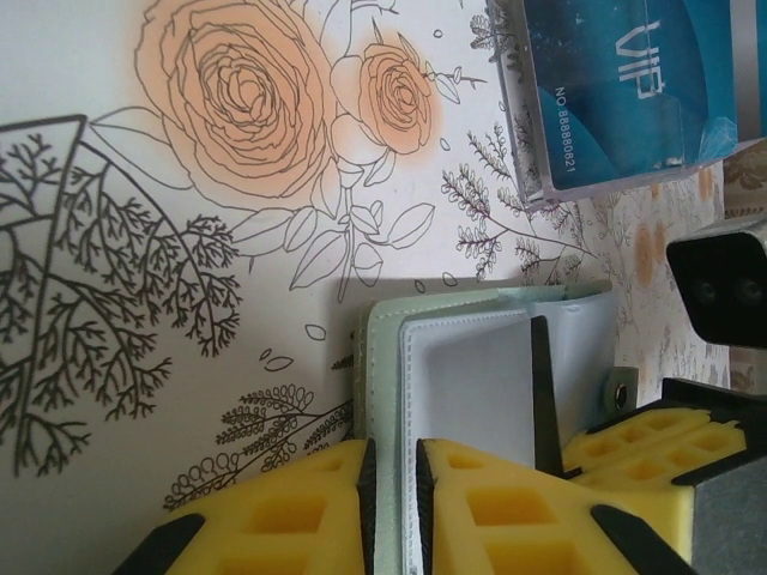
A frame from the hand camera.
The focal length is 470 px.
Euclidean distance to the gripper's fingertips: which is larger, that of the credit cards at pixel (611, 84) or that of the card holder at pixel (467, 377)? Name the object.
credit cards
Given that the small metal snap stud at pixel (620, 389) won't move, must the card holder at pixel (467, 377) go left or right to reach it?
right
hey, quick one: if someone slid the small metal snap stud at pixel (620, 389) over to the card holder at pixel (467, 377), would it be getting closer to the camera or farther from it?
closer
